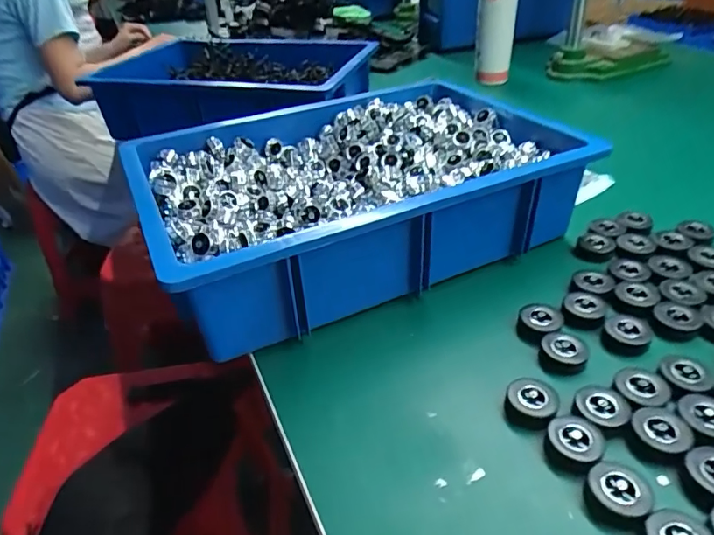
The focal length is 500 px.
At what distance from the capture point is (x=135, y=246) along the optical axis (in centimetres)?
132.3

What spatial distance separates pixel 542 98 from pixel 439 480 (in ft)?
3.816

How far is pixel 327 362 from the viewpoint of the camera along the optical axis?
0.436 m

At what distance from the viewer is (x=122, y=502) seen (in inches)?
23.00

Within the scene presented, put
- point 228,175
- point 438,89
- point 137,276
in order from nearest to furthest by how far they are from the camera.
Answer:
point 228,175
point 438,89
point 137,276

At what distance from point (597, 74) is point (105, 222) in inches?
58.52

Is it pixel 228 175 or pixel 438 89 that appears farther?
pixel 438 89

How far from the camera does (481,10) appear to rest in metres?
1.259

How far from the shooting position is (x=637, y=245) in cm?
55.5

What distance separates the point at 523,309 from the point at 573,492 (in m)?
0.175

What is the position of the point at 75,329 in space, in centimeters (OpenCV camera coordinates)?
(-101.2, 22.2, 178.3)

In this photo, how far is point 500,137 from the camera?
640 millimetres

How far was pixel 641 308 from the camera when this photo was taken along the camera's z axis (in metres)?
0.466

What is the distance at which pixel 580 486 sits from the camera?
0.331 meters

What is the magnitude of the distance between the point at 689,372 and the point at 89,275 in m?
1.882

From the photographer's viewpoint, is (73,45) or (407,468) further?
(73,45)

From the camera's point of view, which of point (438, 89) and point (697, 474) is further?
point (438, 89)

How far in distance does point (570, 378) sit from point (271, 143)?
0.470 meters

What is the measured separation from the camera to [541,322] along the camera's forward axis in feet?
1.486

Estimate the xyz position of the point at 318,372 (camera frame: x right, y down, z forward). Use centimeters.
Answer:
(-3.4, 9.1, 42.7)

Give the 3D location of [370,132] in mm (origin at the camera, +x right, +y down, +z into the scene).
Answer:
(18, -183, 670)

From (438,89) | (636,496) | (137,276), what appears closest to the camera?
(636,496)

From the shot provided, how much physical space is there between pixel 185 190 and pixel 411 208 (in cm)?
28.3
